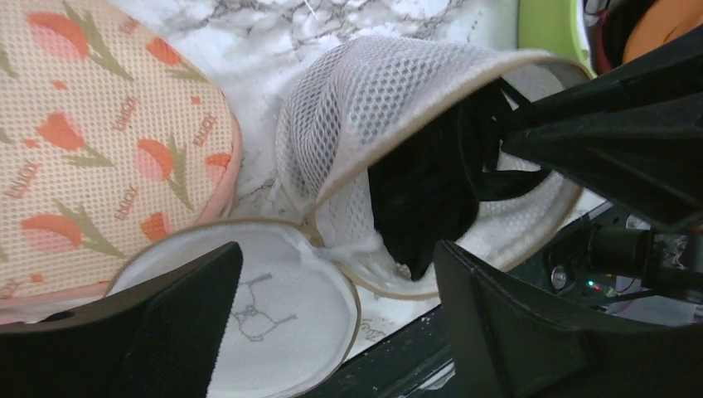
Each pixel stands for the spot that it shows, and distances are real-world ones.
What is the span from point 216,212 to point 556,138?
0.192 m

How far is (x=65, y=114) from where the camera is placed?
208 millimetres

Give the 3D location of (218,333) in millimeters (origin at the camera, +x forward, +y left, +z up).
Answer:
(122, 46, -44)

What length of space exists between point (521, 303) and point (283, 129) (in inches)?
8.79

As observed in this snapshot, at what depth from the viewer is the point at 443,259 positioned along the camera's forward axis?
0.449ft

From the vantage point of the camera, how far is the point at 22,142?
201 millimetres

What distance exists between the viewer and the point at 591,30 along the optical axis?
37.9 centimetres

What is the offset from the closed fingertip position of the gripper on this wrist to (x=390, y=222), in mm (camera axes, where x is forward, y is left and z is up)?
(50, -27, 8)

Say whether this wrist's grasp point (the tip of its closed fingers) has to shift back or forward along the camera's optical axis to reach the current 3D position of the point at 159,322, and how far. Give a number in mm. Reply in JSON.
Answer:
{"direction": "back", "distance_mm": 64}

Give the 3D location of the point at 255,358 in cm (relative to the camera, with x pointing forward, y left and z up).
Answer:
(27.8, 7.7, -12.0)

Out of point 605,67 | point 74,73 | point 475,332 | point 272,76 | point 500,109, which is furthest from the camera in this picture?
point 605,67

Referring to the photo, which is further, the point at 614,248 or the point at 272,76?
the point at 614,248

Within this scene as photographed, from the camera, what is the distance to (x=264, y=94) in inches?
10.94

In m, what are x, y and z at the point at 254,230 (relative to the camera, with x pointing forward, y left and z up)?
(0.224, 0.063, -0.016)

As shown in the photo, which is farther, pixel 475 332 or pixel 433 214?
pixel 433 214

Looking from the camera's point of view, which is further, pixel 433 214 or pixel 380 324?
pixel 380 324

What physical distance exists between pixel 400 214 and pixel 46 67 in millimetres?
213

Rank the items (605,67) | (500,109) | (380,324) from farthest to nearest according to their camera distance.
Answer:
(605,67) → (380,324) → (500,109)

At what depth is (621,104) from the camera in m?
0.149

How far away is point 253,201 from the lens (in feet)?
0.907

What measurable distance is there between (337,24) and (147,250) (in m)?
0.231

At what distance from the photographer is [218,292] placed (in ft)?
0.401

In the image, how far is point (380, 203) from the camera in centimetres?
19.6

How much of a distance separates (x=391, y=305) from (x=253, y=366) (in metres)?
0.133

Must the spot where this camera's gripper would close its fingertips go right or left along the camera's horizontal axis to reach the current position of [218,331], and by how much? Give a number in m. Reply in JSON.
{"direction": "left", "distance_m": 0.039}

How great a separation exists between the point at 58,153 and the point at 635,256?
1.824 ft

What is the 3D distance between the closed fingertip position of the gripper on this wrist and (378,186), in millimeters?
59
